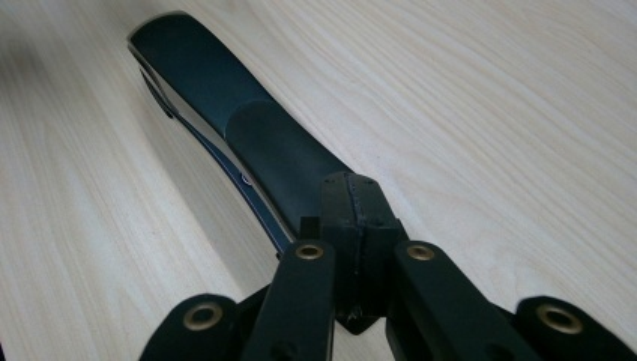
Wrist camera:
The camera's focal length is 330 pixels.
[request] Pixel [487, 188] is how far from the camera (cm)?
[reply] 20.9
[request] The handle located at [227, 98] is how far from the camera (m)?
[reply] 0.173
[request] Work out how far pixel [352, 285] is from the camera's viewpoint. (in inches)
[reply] 3.2
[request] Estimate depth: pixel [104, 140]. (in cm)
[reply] 23.4
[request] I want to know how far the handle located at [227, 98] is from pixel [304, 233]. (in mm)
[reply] 113
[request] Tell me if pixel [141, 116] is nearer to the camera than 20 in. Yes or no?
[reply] Yes.
